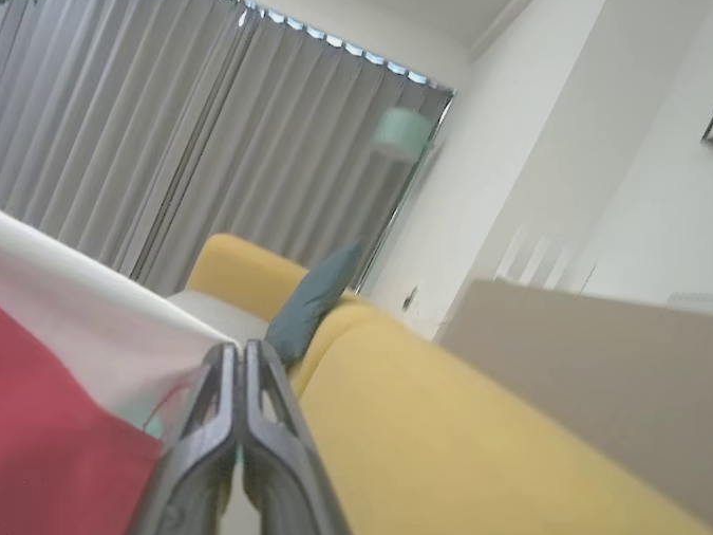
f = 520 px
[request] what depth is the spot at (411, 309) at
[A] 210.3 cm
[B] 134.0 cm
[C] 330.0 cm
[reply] [A] 210.3 cm
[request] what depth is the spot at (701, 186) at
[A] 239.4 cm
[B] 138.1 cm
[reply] [B] 138.1 cm
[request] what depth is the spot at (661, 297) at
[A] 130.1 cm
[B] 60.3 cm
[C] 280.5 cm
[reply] [A] 130.1 cm
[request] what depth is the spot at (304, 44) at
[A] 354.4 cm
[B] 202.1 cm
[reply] [A] 354.4 cm
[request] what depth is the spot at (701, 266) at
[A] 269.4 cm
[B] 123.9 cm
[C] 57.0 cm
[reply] [B] 123.9 cm
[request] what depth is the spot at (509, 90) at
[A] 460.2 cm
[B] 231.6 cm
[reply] [B] 231.6 cm
